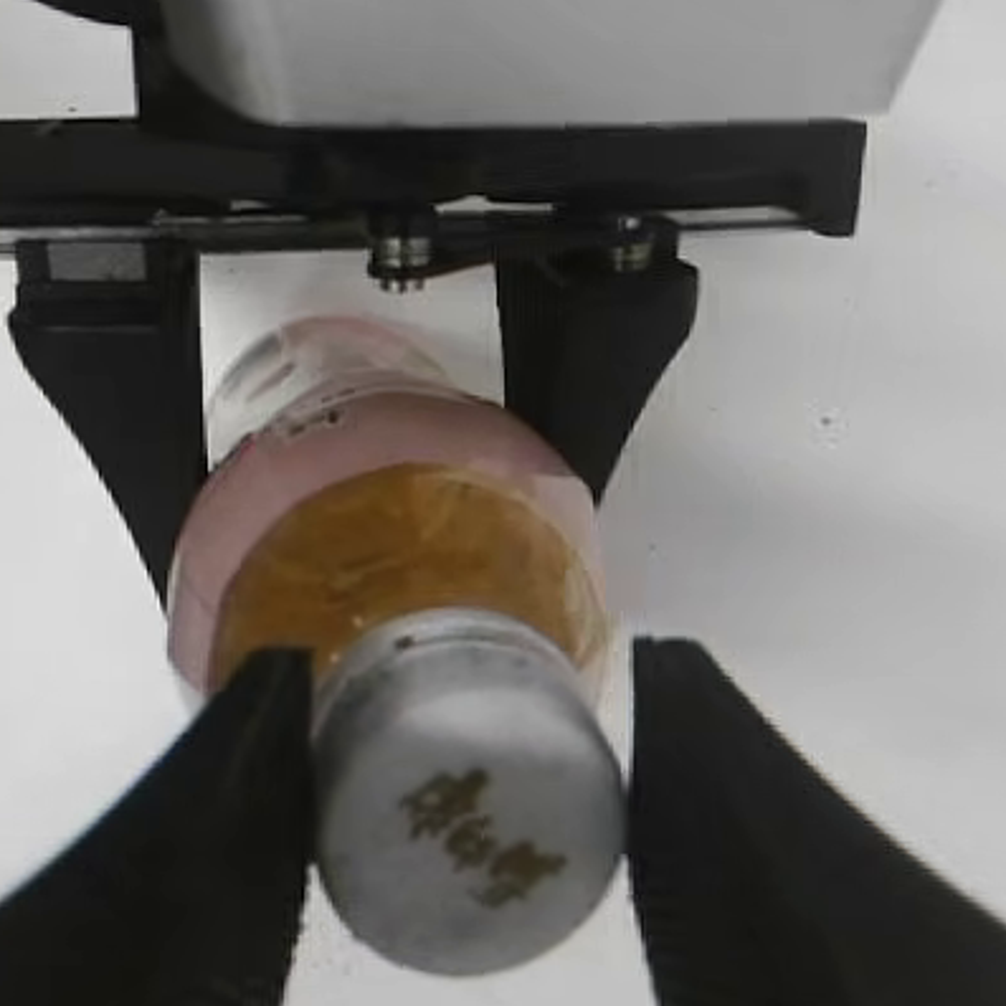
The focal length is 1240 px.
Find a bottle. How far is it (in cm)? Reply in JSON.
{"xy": [386, 523], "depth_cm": 14.3}
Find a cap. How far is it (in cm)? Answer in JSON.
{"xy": [470, 784], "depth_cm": 10.7}
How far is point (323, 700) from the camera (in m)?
0.12
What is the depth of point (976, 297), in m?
0.33
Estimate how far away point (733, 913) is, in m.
0.09
